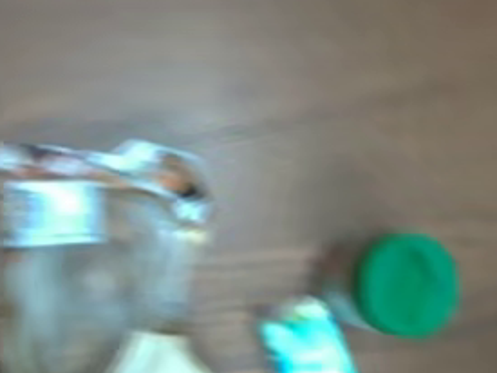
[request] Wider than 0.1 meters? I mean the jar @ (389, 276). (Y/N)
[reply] N.
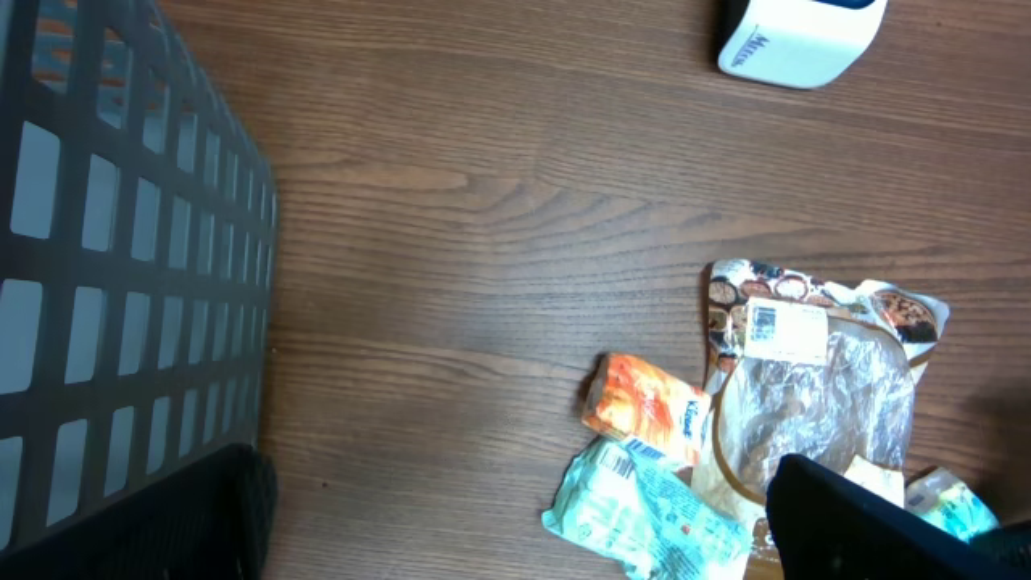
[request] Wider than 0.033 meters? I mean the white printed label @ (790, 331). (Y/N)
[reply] Y.
